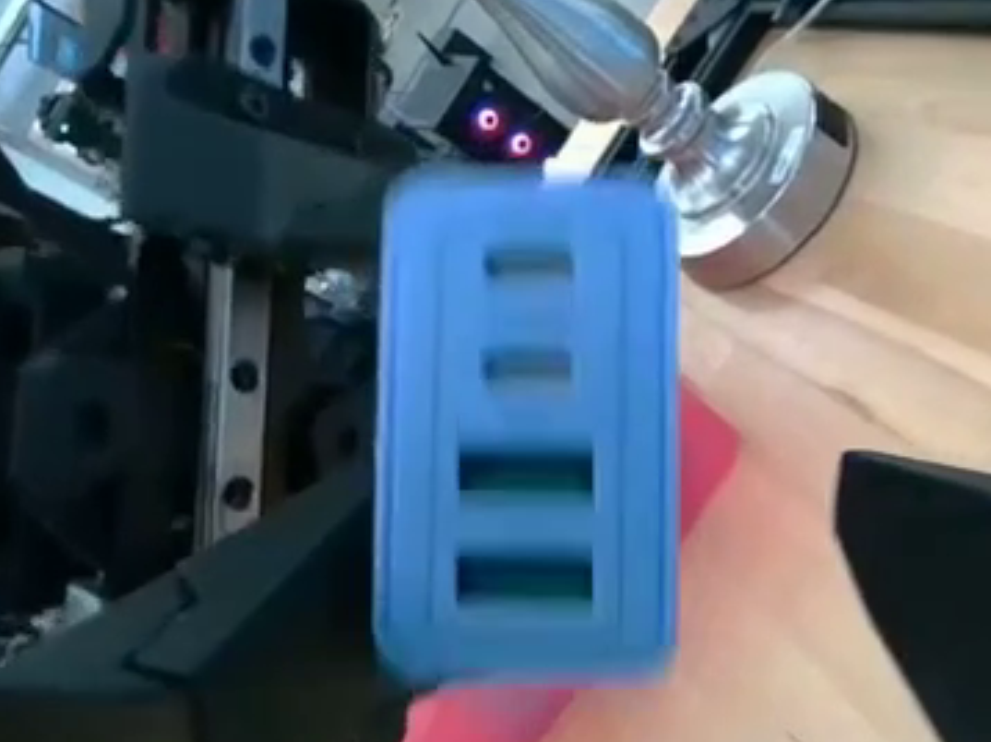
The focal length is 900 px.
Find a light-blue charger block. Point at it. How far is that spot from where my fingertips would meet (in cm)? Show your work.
Where the fingertips would meet: at (629, 496), depth ≈ 10.9 cm
Light-blue charger block: at (527, 416), depth ≈ 7.8 cm
Ahead = object depth - fingertip depth = 7.8 - 10.9 = -3.1 cm
Right of the fingertips ≈ -1.2 cm
Down from the fingertips ≈ -1.2 cm
Total distance = √(ahead² + right² + down²) = √((-3.1)² + (-1.2)² + (-1.2)²) = 3.5 cm
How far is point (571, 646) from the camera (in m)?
0.08
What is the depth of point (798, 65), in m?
0.57
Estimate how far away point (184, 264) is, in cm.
15.6
